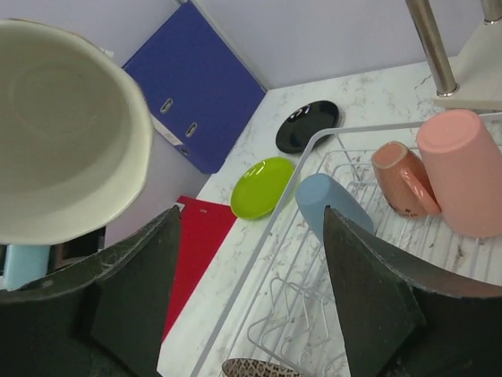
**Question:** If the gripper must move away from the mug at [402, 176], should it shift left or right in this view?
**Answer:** left

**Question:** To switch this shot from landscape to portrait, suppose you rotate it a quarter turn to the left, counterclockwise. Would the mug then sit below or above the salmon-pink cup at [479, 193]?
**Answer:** below

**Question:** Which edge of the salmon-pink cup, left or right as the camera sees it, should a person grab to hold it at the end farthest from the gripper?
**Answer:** right

